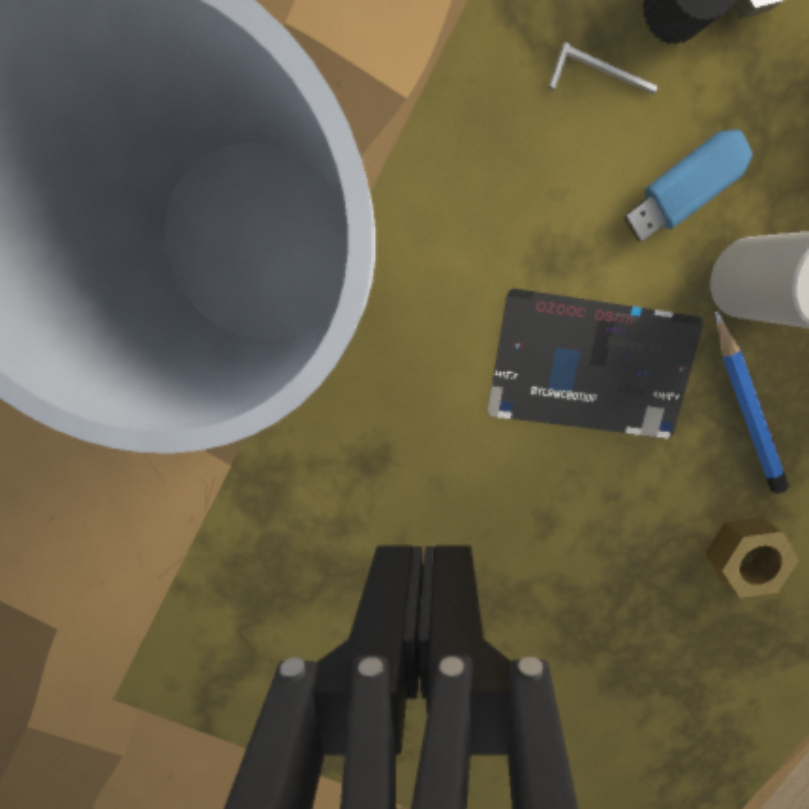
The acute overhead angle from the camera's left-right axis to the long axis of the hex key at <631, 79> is 18 deg.
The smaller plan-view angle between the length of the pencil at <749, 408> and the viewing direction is 27 deg.
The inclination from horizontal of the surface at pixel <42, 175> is 88 deg.
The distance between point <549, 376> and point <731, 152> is 0.106 m.
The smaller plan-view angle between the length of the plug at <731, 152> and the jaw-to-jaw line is 36 deg.
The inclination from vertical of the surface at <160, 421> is 1 deg.
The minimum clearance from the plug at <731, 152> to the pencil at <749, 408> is 0.040 m.
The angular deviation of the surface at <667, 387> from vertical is 90 deg.
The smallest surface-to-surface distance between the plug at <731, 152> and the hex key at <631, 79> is 0.026 m.
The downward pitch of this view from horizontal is 77 deg.
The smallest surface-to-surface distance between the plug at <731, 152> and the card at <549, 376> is 0.025 m.
